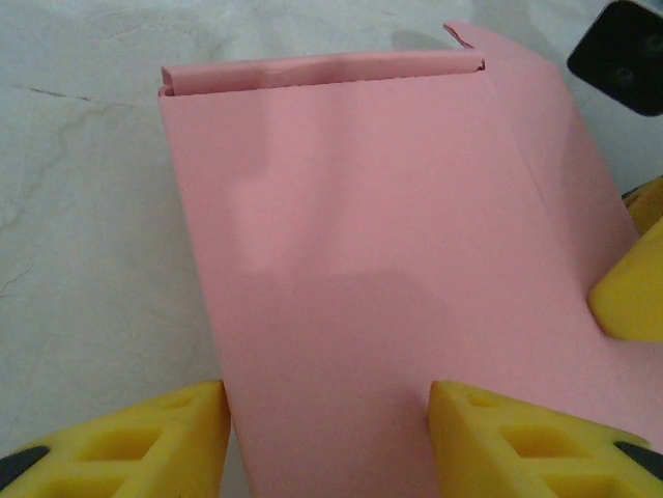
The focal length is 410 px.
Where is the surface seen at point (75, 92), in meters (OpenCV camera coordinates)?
(-0.085, -0.053, 0.136)

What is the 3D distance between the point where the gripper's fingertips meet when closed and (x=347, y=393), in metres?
0.005

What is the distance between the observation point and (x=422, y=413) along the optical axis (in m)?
0.10

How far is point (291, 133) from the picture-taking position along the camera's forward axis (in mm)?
115

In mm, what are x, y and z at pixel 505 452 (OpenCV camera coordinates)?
(27, 31, 61)

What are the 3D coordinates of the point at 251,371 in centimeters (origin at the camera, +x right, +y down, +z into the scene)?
(-1.7, 2.7, 9.0)

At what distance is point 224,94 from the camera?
0.12 m

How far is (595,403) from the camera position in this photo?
0.355 feet

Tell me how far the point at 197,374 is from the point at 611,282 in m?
0.12

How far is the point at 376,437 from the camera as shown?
0.09 meters

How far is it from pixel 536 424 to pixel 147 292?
0.353ft

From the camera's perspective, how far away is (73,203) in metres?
0.13

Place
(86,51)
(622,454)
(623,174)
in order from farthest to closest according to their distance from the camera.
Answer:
(623,174), (86,51), (622,454)

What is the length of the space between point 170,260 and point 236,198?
1.56 inches

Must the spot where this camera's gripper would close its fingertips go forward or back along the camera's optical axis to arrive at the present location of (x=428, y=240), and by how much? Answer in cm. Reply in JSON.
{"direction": "forward", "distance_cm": 2.1}

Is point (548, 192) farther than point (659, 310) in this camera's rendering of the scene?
Yes

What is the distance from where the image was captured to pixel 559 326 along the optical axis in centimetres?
11.4

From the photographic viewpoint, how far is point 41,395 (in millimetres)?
109

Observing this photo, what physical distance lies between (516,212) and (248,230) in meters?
0.08

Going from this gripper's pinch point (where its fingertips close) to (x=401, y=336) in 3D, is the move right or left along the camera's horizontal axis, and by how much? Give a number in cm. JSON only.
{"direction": "right", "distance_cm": 1.8}

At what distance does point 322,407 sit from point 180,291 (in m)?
0.06

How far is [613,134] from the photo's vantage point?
20.7cm

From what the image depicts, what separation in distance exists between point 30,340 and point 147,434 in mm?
67

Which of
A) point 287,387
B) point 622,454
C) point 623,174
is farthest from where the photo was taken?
point 623,174

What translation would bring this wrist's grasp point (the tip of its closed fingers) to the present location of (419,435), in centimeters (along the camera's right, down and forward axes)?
(2.1, 0.8, 0.2)

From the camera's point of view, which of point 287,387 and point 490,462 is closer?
point 490,462

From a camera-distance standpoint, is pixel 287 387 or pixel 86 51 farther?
pixel 86 51
